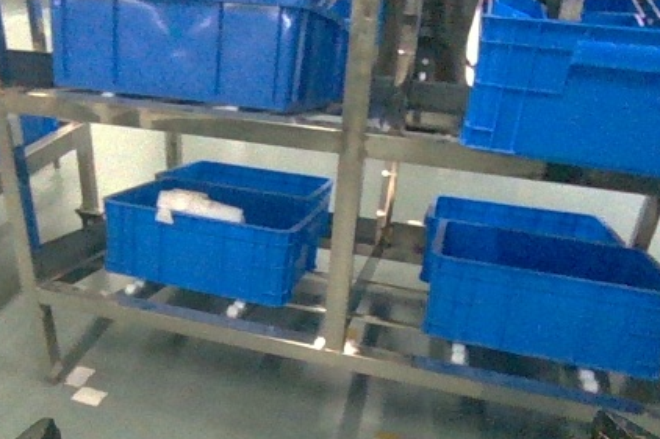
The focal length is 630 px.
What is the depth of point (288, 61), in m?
1.02
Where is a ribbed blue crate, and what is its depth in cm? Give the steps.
Location: (251, 261)
Endpoints: (107, 217), (307, 257)
Apparent size = √((307 - 107)² + (257 - 217)²) = 204 px
Real size ≈ 43.4 cm
Depth = focal length · real size / apparent size = 630 · 43.4 / 204 = 134.0 cm
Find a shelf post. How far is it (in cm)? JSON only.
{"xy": [366, 17], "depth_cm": 89.3}
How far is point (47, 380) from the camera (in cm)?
147.6
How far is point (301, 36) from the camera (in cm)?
101.5
